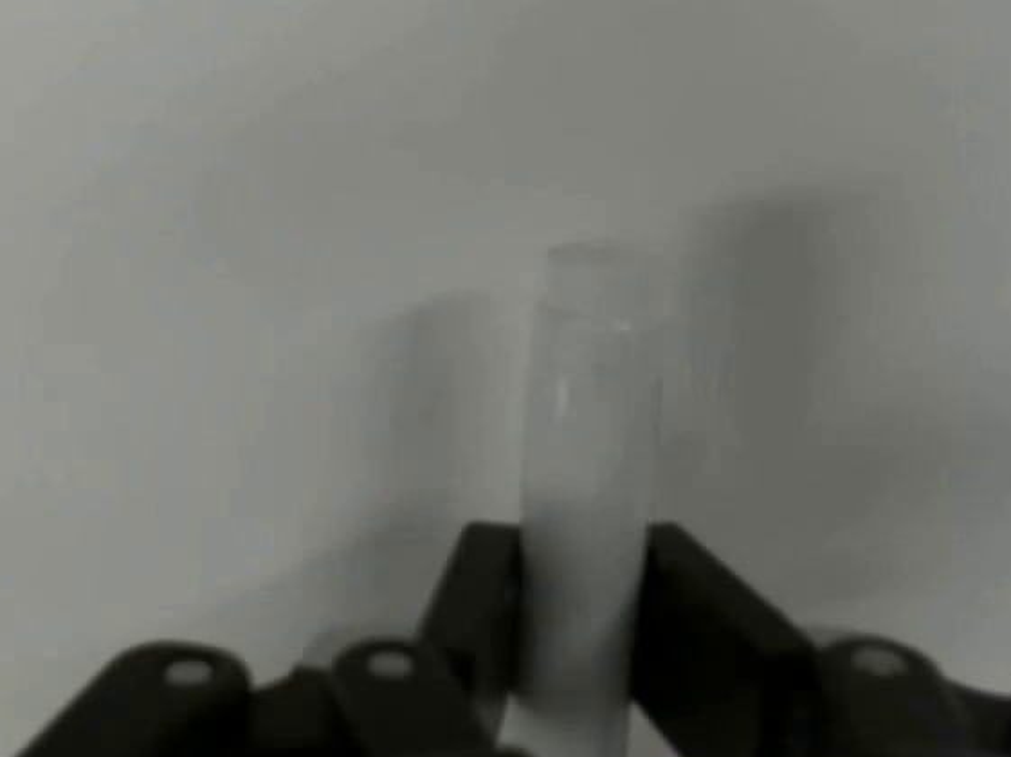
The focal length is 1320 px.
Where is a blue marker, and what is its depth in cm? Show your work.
Position in the image: (590, 408)
Endpoints: (523, 550), (642, 560)
Apparent size = √((642 - 523)² + (560 - 550)²) = 119 px
True size ≈ 1.4 cm
Depth = focal length · true size / apparent size = 1320 · 1.4 / 119 = 15.5 cm
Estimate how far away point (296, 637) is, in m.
0.196
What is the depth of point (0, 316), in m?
0.181
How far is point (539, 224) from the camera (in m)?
0.174
